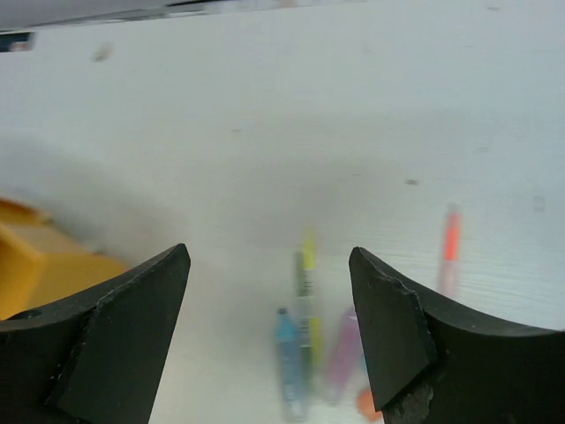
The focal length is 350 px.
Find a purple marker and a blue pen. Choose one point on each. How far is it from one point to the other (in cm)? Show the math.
Purple marker: pixel (346, 353), depth ≈ 33.2 cm
Blue pen: pixel (285, 333), depth ≈ 35.2 cm
Gap across the image ≈ 6.0 cm
Depth gap = 35.2 - 33.2 = 2.0 cm
Straight-line distance = √(gap across the image² + depth gap²) = √(6.0² + 2.0²) = 6.3 cm
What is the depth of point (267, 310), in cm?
36.5
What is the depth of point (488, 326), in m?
0.07
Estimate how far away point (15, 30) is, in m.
0.60
